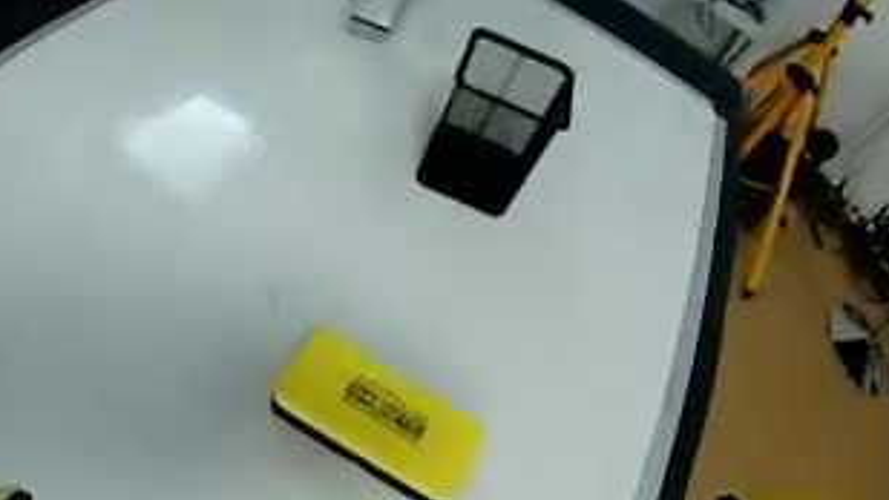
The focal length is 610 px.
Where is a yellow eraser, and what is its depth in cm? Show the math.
Location: (343, 397)
Edges: (291, 365), (470, 474)
Size in the image = sqrt((470 - 291)^2 + (474 - 365)^2) = 210 px
True size ≈ 10.8 cm
Depth = focal length * true size / size in the image = 610 * 10.8 / 210 = 31.4 cm
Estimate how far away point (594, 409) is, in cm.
36.1
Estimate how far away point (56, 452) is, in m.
0.27
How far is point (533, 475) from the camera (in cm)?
32.6
